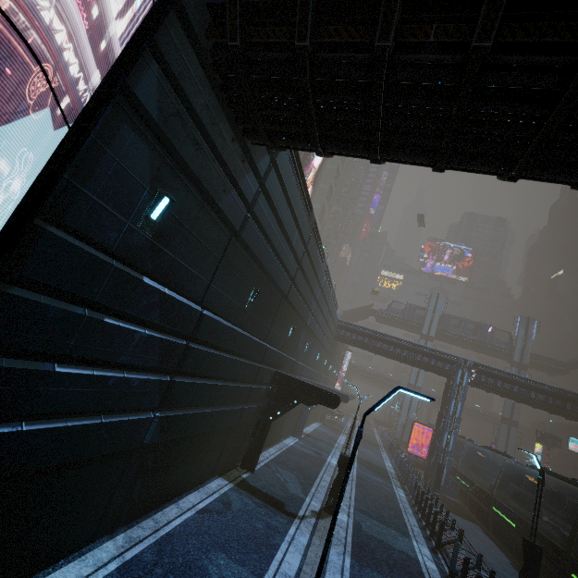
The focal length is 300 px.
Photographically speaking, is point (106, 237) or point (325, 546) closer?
point (325, 546)

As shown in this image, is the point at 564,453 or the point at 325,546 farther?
the point at 564,453

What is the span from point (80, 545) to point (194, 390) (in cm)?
390

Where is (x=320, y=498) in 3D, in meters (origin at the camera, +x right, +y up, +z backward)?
(1.53, -10.36, -14.59)

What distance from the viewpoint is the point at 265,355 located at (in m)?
13.7

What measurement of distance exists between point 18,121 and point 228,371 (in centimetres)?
856

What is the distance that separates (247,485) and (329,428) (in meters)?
28.2

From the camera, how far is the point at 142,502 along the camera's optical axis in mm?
8201

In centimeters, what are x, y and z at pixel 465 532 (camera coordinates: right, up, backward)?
(1078, -1487, -1812)

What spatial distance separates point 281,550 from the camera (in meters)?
9.29

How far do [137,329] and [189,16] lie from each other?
581cm

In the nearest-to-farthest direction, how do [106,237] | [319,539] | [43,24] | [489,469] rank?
[43,24]
[106,237]
[319,539]
[489,469]

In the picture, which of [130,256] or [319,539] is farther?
[319,539]

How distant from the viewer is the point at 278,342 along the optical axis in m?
15.6

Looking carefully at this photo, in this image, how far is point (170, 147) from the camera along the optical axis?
5626mm

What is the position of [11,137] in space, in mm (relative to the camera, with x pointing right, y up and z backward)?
(-3391, 1853, -3598)

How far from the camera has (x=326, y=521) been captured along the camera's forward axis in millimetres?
12424

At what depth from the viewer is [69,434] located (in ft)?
17.1

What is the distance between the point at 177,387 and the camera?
7.85m

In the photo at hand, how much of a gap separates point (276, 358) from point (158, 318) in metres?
9.46

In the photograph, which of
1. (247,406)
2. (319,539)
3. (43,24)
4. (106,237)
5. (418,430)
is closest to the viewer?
(43,24)

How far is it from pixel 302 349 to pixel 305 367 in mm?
2436

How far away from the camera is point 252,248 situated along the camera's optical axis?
31.5ft
